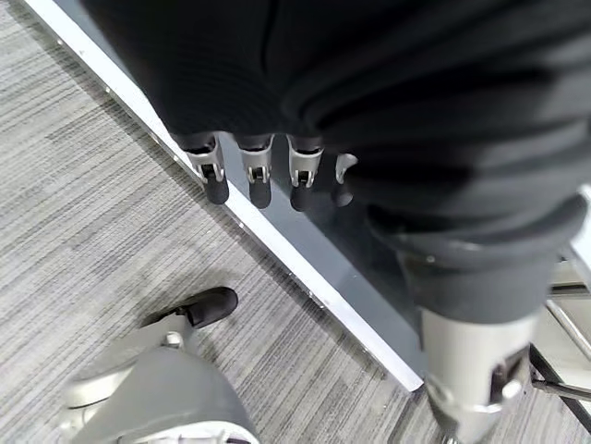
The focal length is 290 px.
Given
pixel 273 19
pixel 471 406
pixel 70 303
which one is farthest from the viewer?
pixel 70 303

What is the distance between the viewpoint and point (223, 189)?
0.170 m

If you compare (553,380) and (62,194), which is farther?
(553,380)

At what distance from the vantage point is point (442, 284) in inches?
2.75

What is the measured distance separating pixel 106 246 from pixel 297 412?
1.759 ft

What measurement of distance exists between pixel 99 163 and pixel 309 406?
0.696 m

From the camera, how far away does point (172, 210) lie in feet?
2.063

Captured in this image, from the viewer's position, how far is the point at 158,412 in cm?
19.7

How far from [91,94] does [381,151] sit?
0.777 m

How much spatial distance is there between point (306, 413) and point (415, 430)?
31.5cm

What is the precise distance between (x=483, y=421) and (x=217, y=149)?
0.146 metres

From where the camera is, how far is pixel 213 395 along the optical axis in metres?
0.217

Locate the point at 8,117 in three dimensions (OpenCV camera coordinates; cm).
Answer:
(-56.9, -23.7, 55.1)

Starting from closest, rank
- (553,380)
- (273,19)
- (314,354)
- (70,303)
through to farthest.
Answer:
(273,19)
(70,303)
(314,354)
(553,380)

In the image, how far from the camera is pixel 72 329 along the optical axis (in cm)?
52.8

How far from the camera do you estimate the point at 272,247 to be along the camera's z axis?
0.527 metres

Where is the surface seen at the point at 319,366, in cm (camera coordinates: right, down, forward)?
(4.1, 30.3, 68.6)

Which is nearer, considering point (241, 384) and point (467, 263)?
point (467, 263)

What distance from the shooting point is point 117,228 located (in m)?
0.585

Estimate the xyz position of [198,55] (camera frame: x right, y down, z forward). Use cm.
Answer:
(-2.2, -3.9, 6.2)

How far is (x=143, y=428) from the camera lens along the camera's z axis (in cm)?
18.0

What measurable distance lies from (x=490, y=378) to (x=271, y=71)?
101 millimetres

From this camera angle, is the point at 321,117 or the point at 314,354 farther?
the point at 314,354
